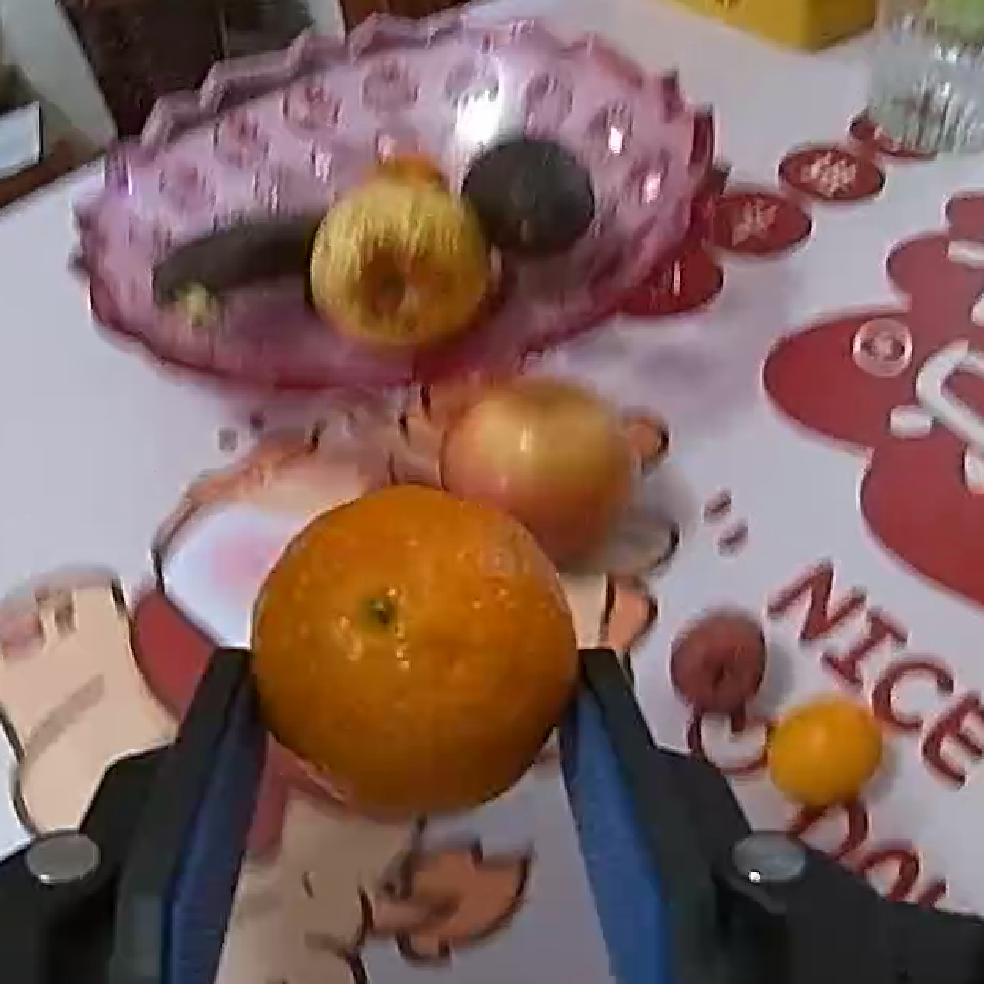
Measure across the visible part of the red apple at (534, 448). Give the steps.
True size ≈ 6.1 cm
Opposite edges: (469, 406), (627, 509)
Apparent size = √((627 - 469)² + (509 - 406)²) = 189 px
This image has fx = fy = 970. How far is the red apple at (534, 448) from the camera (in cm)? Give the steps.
Distance = focal length · true size / apparent size = 970 · 6.1 / 189 = 31.3 cm
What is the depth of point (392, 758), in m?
0.100
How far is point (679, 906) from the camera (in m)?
0.070
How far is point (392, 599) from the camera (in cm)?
10.2
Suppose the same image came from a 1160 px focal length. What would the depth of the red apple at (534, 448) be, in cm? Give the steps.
Distance = focal length · true size / apparent size = 1160 · 6.1 / 189 = 37.4 cm
